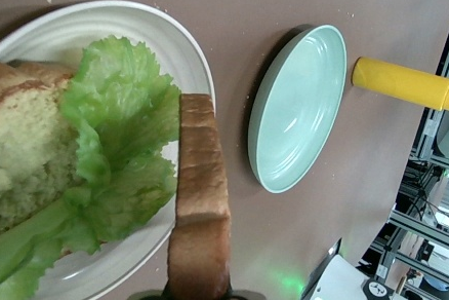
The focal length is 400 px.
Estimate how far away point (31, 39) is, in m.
0.183
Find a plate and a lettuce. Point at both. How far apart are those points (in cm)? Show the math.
Plate: at (301, 87), depth ≈ 46.1 cm
Lettuce: at (119, 104), depth ≈ 20.9 cm
Gap across the image ≈ 14.7 cm
Depth gap = 46.1 - 20.9 = 25.2 cm
Straight-line distance = sqrt(gap across the image^2 + depth gap^2) = sqrt(14.7^2 + 25.2^2) = 29.2 cm
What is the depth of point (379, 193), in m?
1.146
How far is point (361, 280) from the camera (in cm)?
83.4
